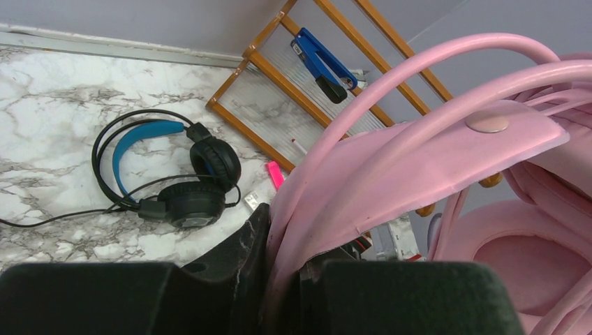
The camera's distance to point x=152, y=173 is greater than its distance to point x=500, y=300 by 0.488 meters.
The depth of point x=518, y=252 is 0.139 meters.
As far as I can tell, point x=163, y=317 is 0.034 meters from the camera.
The depth of point x=308, y=184 is 0.096 meters.
Along the camera's viewing axis, point x=274, y=93 is 0.715 meters out.
Along the camera's viewing axis, point x=573, y=222 is 0.117 meters out.
The distance from point x=308, y=184 to point x=274, y=93 is 0.649 meters.
